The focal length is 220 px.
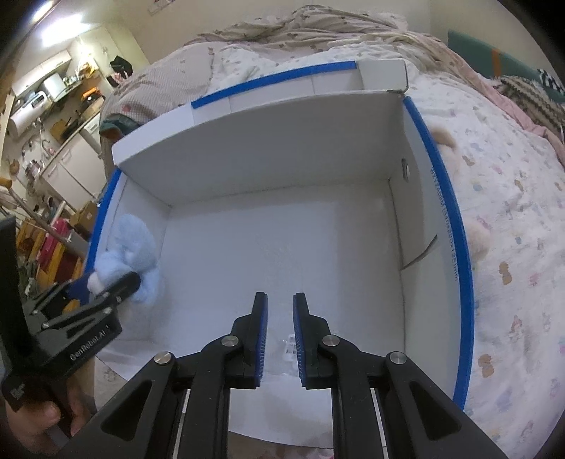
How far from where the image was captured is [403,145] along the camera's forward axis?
0.503ft

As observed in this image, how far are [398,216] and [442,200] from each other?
11.1cm

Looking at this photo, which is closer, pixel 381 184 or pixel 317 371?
pixel 317 371

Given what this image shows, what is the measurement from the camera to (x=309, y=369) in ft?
0.215

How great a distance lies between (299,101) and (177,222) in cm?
24.7

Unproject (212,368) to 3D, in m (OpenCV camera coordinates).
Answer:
(-0.023, 0.041, 0.061)

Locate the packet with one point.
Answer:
[290, 348]

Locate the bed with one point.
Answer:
(512,198)

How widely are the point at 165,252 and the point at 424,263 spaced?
323 millimetres

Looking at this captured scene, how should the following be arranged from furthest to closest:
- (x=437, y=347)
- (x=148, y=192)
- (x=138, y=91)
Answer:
(x=138, y=91), (x=148, y=192), (x=437, y=347)

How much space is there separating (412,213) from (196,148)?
220 millimetres

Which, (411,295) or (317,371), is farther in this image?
(411,295)

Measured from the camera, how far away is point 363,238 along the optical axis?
8.51 inches

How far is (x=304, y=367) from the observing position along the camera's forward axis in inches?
2.64

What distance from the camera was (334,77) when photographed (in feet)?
0.942

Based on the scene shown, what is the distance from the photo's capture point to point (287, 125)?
17.2cm

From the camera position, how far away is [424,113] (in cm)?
35.3

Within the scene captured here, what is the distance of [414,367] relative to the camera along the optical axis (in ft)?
0.183

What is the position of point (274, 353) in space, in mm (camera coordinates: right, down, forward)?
(-6, 110, 202)
